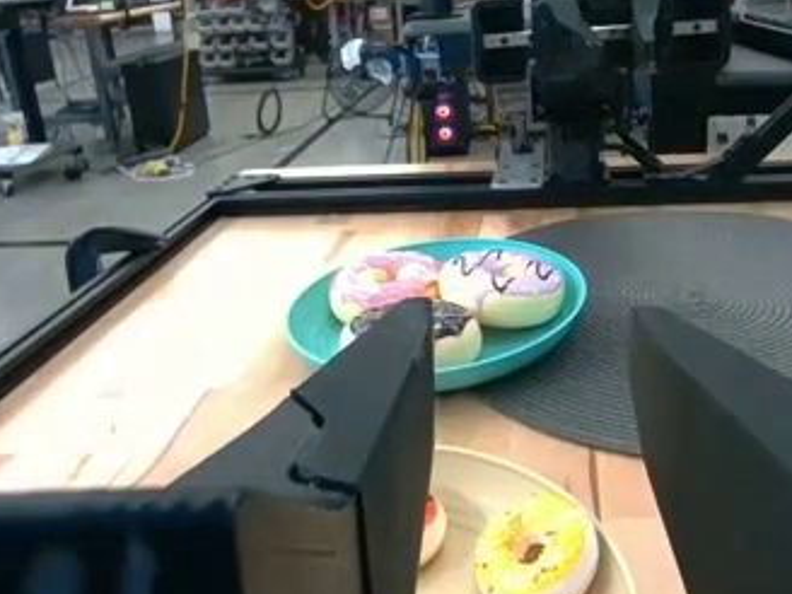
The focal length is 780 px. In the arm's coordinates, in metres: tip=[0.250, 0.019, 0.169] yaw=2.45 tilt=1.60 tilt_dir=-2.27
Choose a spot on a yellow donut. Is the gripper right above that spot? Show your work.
Yellow donut: pixel (530, 556)
Where the gripper would land: below the picture
Gap right in the picture ~ 0.001 m
Gap up in the picture ~ 0.136 m
Picture right, in the arm's axes = (cos(yaw), sin(yaw)) = (cos(2.45), sin(2.45)) = (-0.770, 0.638)
Picture up, in the arm's axes = (-sin(yaw), cos(yaw)) = (-0.638, -0.770)
Move = gap right * picture right + gap up * picture up = 0.001 * (-0.770, 0.638) + 0.136 * (-0.638, -0.770) = (-0.088, -0.104) m
Goal = tip + move = (0.250, 0.019) + (-0.088, -0.104) = (0.162, -0.085) m
Distance to move = sqrt((-0.088)**2 + (-0.104)**2) = 0.136 m
Lined up (within 0.02 m)? 0.136 >= 0.02, so no
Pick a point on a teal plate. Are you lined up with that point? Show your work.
Teal plate: pixel (322, 332)
Where the gripper would land: below the picture
Gap right in the picture ~ -0.112 m
Gap up in the picture ~ 0.328 m
Picture right, in the arm's axes = (cos(yaw), sin(yaw)) = (cos(2.45), sin(2.45)) = (-0.770, 0.638)
Picture up, in the arm's axes = (-sin(yaw), cos(yaw)) = (-0.638, -0.770)
Move = gap right * picture right + gap up * picture up = -0.112 * (-0.770, 0.638) + 0.328 * (-0.638, -0.770) = (-0.123, -0.324) m
Goal = tip + move = (0.250, 0.019) + (-0.123, -0.324) = (0.127, -0.305) m
Distance to move = sqrt((-0.123)**2 + (-0.324)**2) = 0.347 m
Lined up (within 0.02 m)? 0.347 >= 0.02, so no
